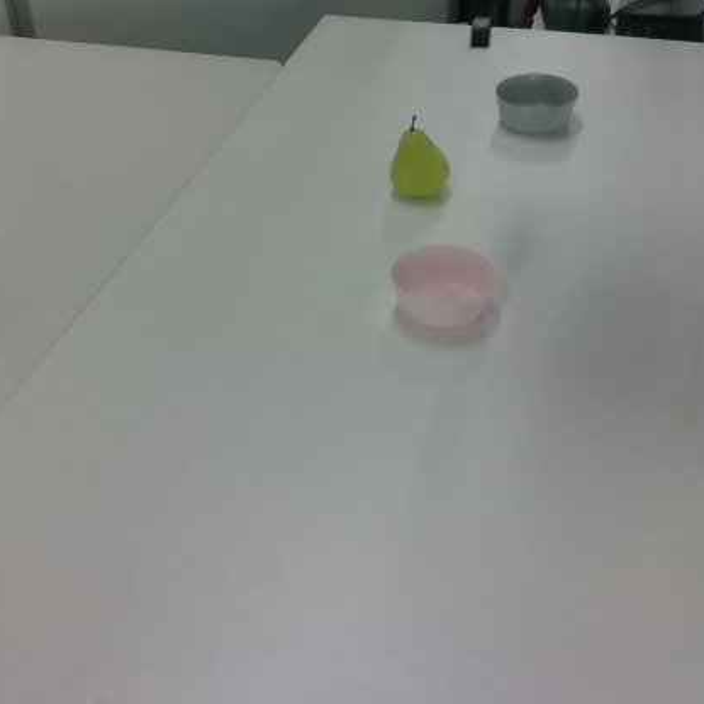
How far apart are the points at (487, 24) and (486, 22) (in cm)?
0.6
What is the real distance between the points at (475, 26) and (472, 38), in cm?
1.8
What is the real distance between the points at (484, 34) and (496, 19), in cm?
10.1
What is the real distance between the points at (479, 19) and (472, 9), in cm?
2.4
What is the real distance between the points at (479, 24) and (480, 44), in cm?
2.3
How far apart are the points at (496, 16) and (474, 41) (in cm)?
10.1
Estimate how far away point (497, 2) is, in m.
1.225
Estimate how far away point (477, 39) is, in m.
1.156
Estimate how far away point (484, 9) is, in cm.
112.0
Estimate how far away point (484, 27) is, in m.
1.145
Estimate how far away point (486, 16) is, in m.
1.124
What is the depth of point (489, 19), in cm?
114.6
